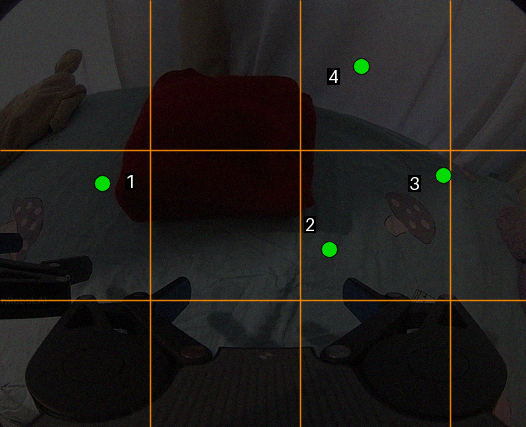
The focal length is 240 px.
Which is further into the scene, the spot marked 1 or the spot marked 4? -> The spot marked 4, by depth.
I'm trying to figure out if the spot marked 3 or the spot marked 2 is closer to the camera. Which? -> The closer one is the spot marked 2.
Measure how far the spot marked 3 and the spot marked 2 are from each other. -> My estimate is 34.2 cm.
